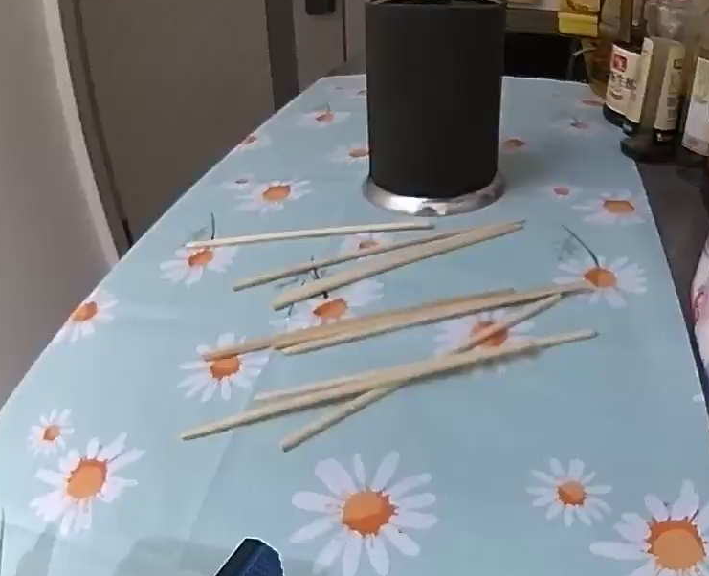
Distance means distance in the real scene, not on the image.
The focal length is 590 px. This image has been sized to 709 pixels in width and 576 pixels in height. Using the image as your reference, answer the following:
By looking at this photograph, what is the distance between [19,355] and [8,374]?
0.068 m

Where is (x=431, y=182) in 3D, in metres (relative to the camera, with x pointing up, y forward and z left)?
(0.081, 0.448, -0.056)

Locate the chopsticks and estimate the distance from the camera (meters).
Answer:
(372, 328), 0.343 meters

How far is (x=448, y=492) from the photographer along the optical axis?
0.811ft

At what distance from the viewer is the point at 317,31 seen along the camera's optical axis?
1.305 metres

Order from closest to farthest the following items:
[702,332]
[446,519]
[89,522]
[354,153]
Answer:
1. [446,519]
2. [89,522]
3. [702,332]
4. [354,153]

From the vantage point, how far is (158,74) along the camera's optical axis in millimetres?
1474

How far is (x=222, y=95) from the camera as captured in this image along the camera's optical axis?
1.469m

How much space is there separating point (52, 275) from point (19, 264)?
0.481 feet

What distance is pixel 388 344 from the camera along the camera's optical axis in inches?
13.12

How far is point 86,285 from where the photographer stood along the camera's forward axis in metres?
1.807

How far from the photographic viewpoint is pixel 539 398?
0.937ft

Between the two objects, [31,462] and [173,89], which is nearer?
[31,462]

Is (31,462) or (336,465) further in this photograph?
(31,462)

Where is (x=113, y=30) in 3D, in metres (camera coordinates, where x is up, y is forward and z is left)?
(0.712, 1.428, 0.701)

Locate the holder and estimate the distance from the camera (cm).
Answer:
[431,102], 41.3 cm

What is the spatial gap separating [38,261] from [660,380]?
5.673 ft

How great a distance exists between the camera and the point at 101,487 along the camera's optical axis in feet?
0.900

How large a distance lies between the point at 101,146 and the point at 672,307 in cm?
170.5
